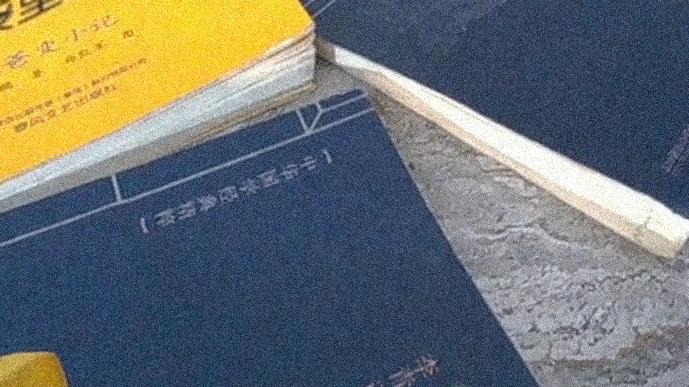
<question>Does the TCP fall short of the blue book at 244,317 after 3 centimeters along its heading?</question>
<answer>Yes</answer>
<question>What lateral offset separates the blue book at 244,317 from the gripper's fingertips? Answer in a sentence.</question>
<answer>Seen from the wrist camera, the blue book at 244,317 is offset from the fingertips by 3.5 centimeters to the left.</answer>
